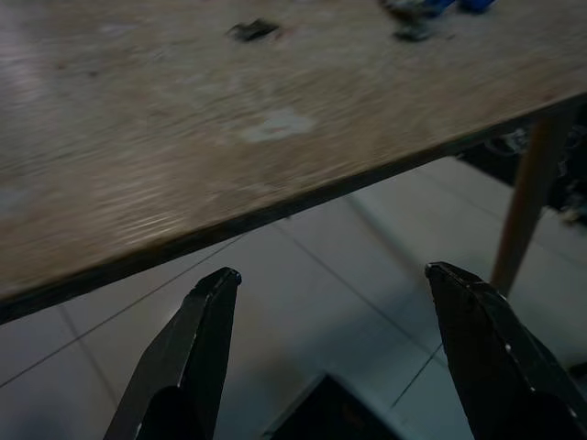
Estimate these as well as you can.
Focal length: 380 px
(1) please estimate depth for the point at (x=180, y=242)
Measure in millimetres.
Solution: approximately 138 millimetres
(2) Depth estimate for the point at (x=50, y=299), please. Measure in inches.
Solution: approximately 4.9 inches
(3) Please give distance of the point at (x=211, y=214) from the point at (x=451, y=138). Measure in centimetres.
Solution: approximately 12.7 centimetres
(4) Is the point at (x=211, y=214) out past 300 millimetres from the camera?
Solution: no
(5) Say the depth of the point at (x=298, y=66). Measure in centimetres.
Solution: approximately 22.4 centimetres
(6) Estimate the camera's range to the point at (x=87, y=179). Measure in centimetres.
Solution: approximately 15.0 centimetres
